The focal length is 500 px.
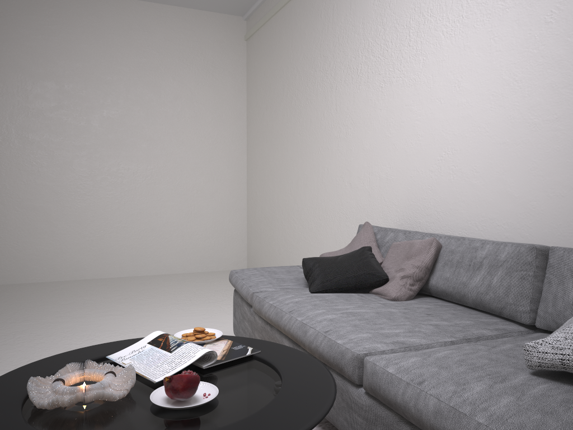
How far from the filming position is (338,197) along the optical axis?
13.6 feet

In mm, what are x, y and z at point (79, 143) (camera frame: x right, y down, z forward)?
(-2541, -804, 5545)

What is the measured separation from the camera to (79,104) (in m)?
5.53

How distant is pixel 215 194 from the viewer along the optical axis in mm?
6214

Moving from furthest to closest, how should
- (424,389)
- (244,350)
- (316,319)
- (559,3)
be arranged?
(559,3)
(316,319)
(244,350)
(424,389)

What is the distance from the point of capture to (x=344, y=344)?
5.72 feet

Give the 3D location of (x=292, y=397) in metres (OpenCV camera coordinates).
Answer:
(-0.03, 0.45, 1.24)

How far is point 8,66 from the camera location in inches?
206

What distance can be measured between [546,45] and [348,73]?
187 cm

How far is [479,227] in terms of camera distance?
2.70 meters

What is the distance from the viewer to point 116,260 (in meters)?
5.76

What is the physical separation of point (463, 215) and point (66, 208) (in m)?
4.47

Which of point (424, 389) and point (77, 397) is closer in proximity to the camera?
point (77, 397)

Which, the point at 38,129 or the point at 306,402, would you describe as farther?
the point at 38,129

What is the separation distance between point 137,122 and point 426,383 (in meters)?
5.23

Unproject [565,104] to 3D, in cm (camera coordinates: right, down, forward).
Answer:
(116, -49, 221)

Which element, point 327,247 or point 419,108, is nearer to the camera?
point 419,108

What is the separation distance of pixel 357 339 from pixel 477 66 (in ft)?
5.67

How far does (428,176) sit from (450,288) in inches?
38.0

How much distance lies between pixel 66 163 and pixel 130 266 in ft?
4.43

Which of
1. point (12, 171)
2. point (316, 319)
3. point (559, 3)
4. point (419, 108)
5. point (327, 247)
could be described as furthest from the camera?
point (12, 171)

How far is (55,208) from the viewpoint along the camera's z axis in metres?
5.47

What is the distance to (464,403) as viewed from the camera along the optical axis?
1.23 metres
